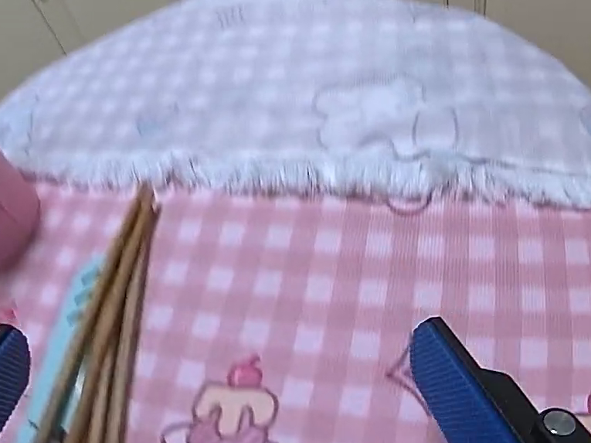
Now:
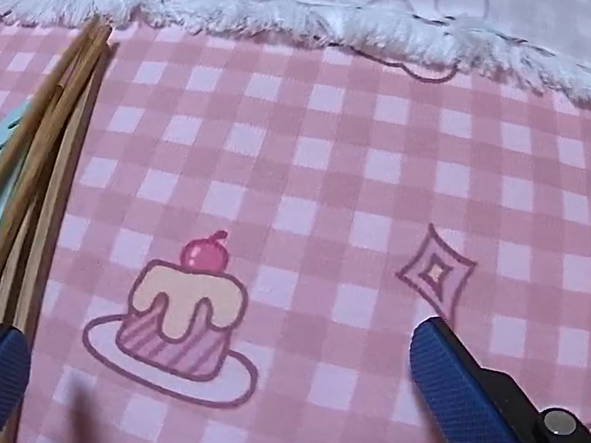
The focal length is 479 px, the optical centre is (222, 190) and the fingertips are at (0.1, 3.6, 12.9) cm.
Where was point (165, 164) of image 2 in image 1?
[210, 307]
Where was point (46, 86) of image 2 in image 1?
[112, 251]
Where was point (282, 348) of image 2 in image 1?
[305, 436]
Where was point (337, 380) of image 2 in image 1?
out of view
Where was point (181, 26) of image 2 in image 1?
[209, 188]
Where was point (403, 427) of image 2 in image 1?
out of view
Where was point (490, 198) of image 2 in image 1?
[459, 304]
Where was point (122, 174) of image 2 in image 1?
[178, 317]
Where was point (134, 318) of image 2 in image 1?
[198, 424]
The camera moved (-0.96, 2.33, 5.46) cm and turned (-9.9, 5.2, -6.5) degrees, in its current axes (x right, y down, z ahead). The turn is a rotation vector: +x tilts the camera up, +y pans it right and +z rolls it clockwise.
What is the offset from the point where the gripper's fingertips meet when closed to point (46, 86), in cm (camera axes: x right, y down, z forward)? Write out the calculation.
Same point in image 1: (112, 251)
Lens distortion: too large to triangulate
Depth ≈ 18.4 cm
Right of the camera ≈ -7.2 cm
Down from the camera ≈ -4.3 cm
Offset = (right, down, depth) - fingertips = (-7.2, -4.3, 18.4) - (0.1, 3.6, 12.9) = (-7.3, -7.9, 5.5) cm
Between the fingers? no
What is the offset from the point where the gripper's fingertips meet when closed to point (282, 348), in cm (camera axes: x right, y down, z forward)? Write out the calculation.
Same point in image 1: (305, 436)
Lens distortion: too large to triangulate
Depth ≈ 12.9 cm
Right of the camera ≈ 1.7 cm
Down from the camera ≈ 4.5 cm
Offset = (right, down, depth) - fingertips = (1.7, 4.5, 12.9) - (0.1, 3.6, 12.9) = (1.6, 0.9, 0.0) cm
Between the fingers? yes
